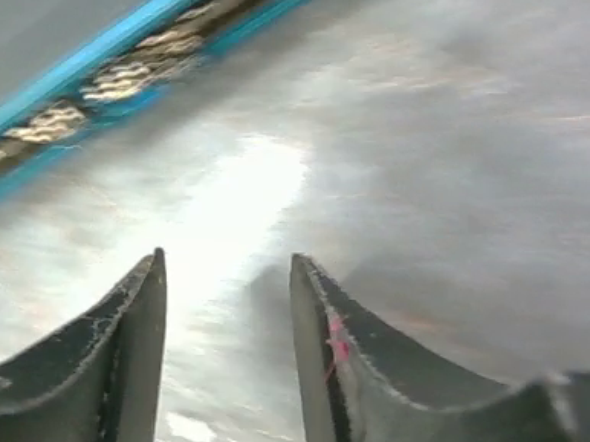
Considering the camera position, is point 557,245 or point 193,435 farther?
point 193,435

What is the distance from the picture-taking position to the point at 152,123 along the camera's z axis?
0.193 metres

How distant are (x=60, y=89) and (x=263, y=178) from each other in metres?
0.064

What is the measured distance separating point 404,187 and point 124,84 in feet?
0.278

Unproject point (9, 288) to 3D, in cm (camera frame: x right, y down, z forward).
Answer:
(-10.0, 2.4, 20.3)

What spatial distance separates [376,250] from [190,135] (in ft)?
0.226

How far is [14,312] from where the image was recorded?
0.662 ft

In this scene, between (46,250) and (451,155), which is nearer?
(451,155)

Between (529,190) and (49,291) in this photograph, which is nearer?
(529,190)

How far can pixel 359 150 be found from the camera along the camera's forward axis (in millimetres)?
175

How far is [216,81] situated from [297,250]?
0.060m

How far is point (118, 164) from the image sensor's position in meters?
0.195

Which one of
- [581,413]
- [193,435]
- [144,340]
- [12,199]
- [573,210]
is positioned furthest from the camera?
[12,199]

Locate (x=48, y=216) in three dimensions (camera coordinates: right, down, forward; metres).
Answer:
(-0.086, -0.001, 0.201)

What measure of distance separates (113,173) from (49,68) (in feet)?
0.158

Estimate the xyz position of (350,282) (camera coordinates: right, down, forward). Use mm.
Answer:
(15, 17, 173)

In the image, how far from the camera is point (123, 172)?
0.195 meters

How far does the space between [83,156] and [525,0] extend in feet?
0.474

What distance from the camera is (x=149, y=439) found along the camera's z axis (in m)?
0.122

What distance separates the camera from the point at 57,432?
0.060 metres

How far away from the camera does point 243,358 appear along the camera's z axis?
17.9 centimetres

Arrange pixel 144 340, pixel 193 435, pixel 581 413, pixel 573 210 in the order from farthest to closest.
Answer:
pixel 193 435, pixel 573 210, pixel 144 340, pixel 581 413

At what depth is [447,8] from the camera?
17.1cm
